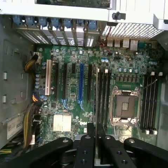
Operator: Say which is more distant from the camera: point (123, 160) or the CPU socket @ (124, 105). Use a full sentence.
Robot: Of point (123, 160) and the CPU socket @ (124, 105), the one farther from the camera is the CPU socket @ (124, 105).
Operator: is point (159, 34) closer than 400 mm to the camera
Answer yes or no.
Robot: yes
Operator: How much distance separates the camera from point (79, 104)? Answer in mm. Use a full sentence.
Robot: Point (79, 104) appears at a camera distance of 350 mm.
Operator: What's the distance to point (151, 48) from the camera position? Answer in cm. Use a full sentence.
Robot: The range from the camera to point (151, 48) is 34.5 cm.
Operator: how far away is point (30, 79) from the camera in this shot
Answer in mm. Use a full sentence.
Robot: Point (30, 79) is at a depth of 327 mm.
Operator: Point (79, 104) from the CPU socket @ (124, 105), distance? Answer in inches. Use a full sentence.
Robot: Measured point to point, point (79, 104) and the CPU socket @ (124, 105) are 4.5 in apart.
